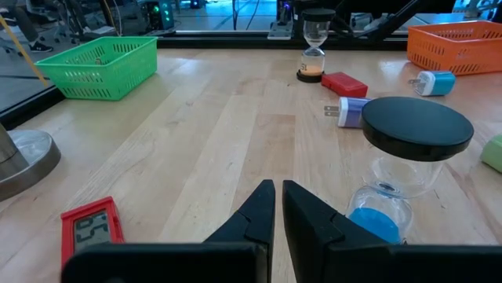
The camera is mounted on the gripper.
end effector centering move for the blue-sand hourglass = 2 inches right, 1 inch up
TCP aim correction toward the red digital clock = 5 inches left, 2 inches down
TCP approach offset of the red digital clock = 2 inches
